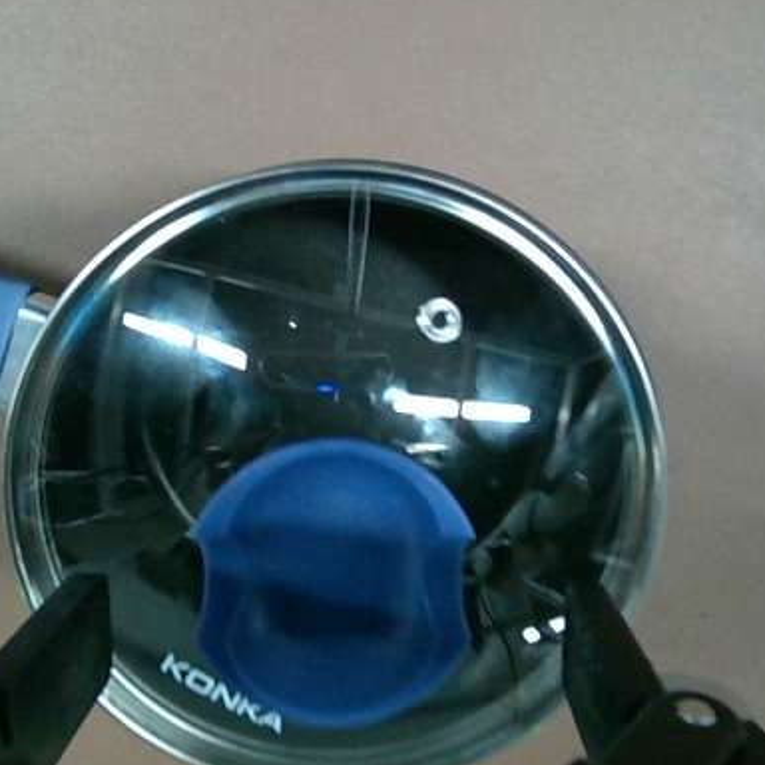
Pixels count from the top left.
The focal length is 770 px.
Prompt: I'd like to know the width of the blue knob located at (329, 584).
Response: 5.2 cm

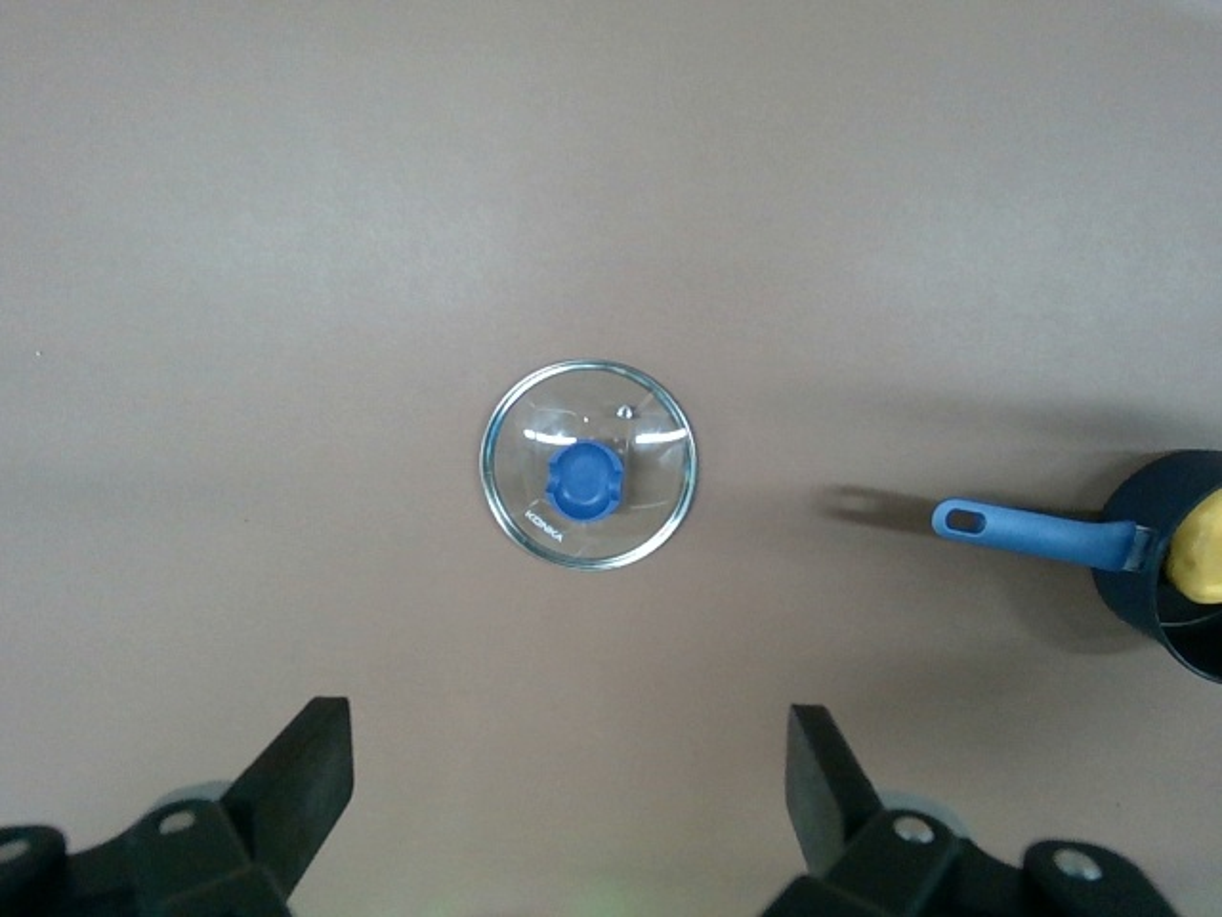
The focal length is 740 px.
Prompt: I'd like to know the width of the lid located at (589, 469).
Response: 17.2 cm

